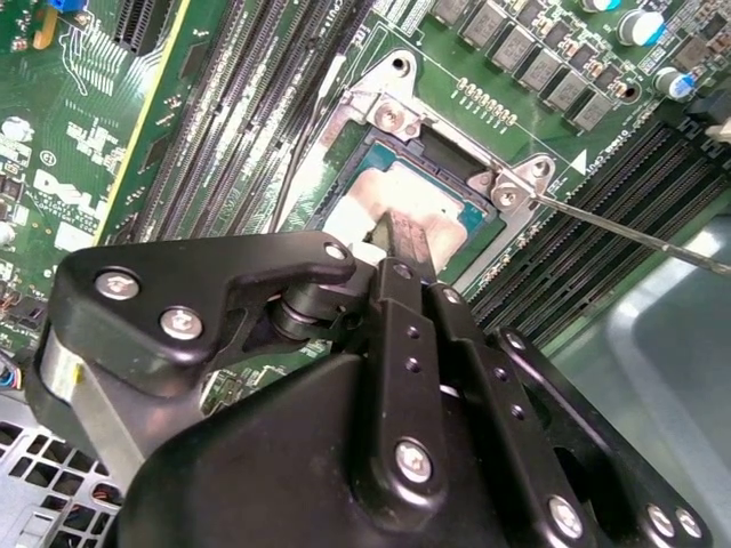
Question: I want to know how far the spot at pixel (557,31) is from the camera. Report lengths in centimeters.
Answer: 12.7cm

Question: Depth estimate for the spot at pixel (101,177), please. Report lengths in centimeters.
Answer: 15.5cm

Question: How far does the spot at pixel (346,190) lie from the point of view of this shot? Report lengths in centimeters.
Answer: 14.9cm

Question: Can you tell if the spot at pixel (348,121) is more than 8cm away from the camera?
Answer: Yes

